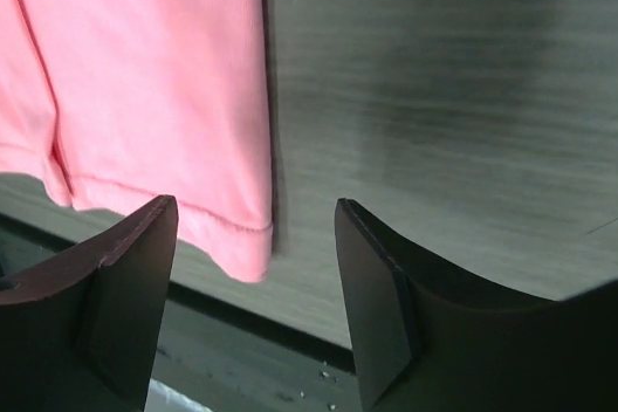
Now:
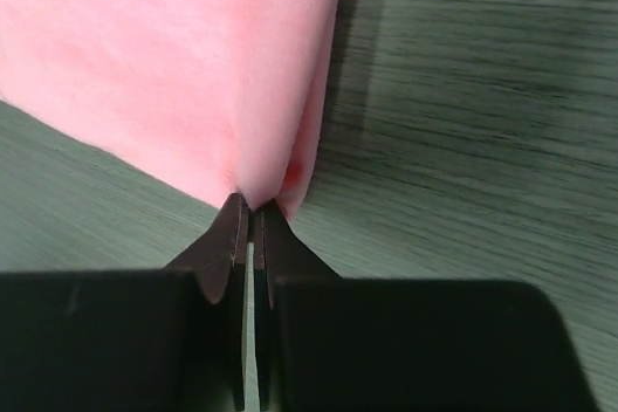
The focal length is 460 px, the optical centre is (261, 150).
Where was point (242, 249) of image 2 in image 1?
on the gripper
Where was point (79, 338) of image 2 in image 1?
on the gripper
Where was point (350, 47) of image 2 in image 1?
moved
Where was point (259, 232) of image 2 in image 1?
on the gripper
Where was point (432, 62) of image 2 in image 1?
moved
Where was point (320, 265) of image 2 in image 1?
on the gripper
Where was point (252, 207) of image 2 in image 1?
on the gripper
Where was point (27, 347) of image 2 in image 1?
on the gripper
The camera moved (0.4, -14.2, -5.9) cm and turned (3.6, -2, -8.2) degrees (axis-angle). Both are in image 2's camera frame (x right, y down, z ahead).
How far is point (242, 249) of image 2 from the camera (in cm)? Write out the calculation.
Same point in image 1: it moves with the camera, so can't triangulate
Depth by eye ≈ 9.8 cm
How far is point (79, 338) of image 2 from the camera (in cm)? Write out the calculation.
Same point in image 1: it moves with the camera, so can't triangulate
Depth by eye ≈ 3.2 cm
